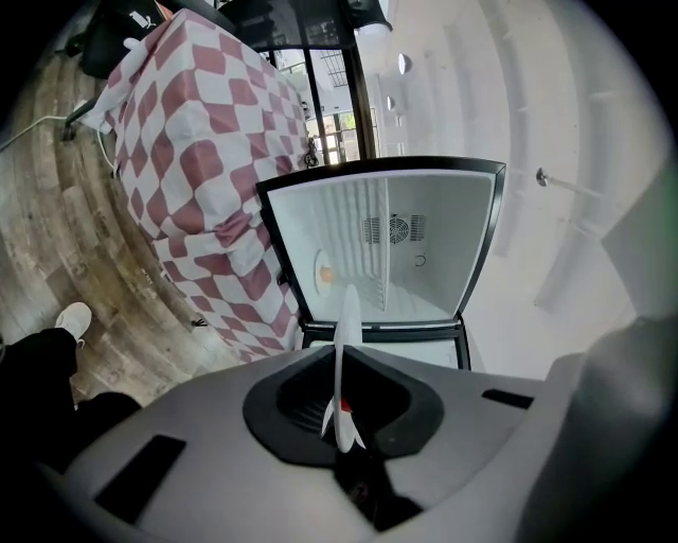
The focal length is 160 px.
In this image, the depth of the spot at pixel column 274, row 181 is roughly 26.0 centimeters.
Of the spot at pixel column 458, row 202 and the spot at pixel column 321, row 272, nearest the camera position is the spot at pixel column 458, row 202.
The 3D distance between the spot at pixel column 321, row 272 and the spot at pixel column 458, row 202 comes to 42.1 centimeters.
